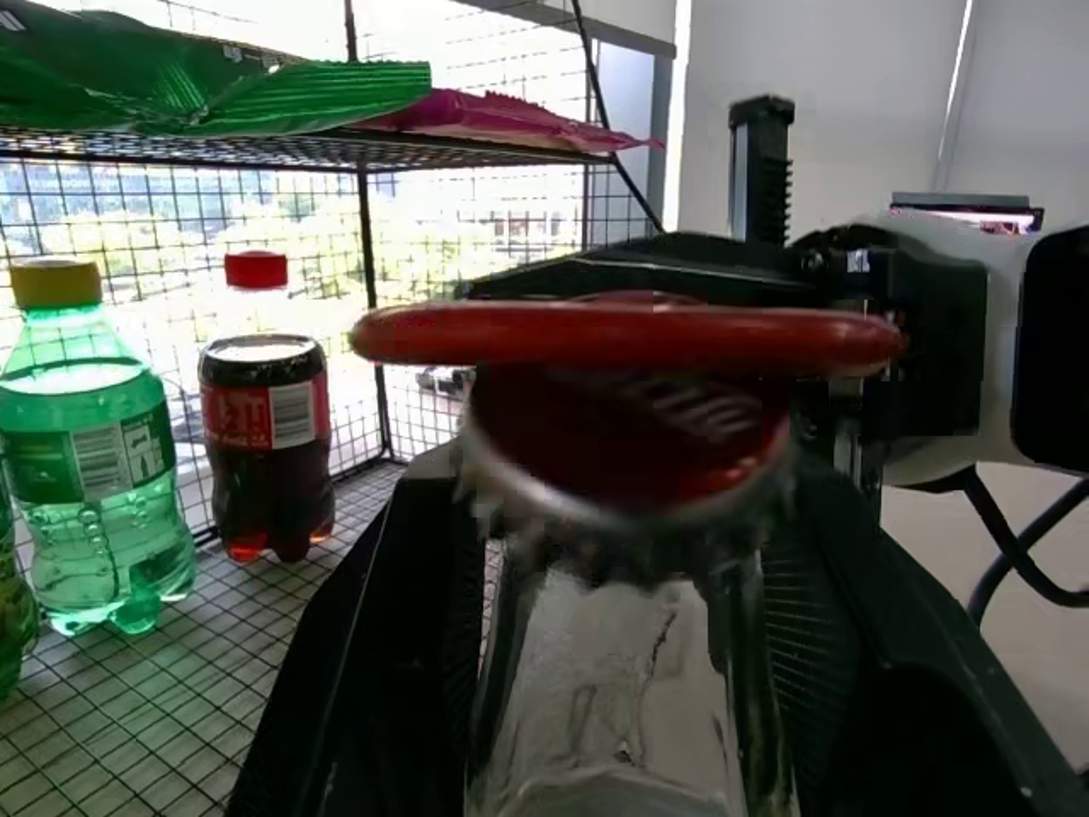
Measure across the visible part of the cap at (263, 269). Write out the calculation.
Physical span ≈ 2.8 cm
Endpoints: (225, 269), (286, 269)
Span in pixels = 286 − 225 = 61 px
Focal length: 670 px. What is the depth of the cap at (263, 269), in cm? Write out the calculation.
Depth = focal length × physical span ÷ span in pixels = 670 × 2.8 ÷ 61 = 30.8 cm
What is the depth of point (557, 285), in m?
0.091
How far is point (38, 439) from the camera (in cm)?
26.0
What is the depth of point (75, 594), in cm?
28.5
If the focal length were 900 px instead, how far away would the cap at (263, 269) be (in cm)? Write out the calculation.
Depth = focal length × physical span ÷ span in pixels = 900 × 2.8 ÷ 61 = 41.3 cm
